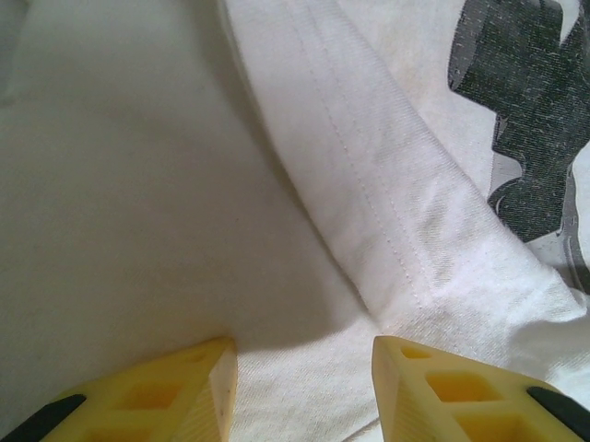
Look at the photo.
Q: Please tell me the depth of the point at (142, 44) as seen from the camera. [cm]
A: 7.6 centimetres
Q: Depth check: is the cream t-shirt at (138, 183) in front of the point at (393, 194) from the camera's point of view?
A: yes
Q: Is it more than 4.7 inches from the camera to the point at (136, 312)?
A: no
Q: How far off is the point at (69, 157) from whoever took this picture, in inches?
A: 2.9 inches
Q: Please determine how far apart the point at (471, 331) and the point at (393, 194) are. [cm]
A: 5.3 centimetres
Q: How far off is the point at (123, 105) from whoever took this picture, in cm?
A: 7.6 centimetres
